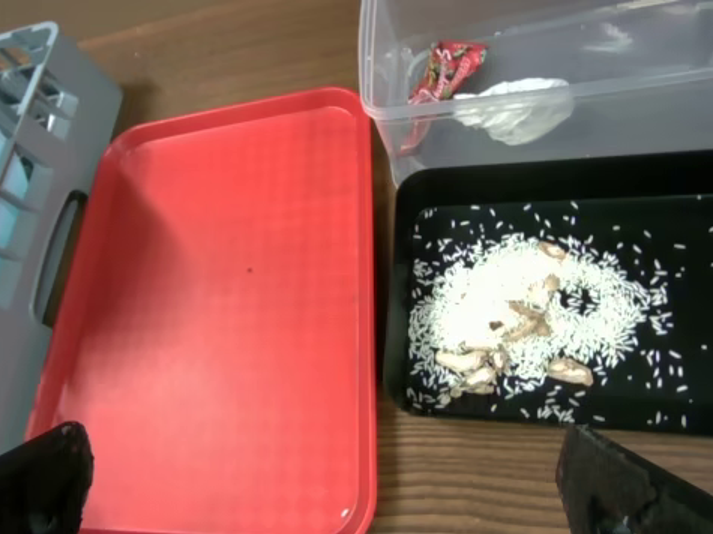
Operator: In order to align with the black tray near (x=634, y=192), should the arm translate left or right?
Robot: Right.
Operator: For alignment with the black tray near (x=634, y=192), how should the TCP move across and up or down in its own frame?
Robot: 22.7 centimeters to the right, 2.6 centimeters down.
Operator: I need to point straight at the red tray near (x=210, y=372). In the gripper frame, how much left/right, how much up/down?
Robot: 9.4 centimeters to the left, 17.2 centimeters down.
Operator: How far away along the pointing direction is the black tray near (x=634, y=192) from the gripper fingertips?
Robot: 27.7 centimeters.
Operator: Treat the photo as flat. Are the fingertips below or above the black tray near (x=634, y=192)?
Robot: Below.
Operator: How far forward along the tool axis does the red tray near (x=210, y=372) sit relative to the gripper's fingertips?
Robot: 25.5 centimeters.
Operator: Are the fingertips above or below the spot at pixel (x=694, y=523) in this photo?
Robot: Above.
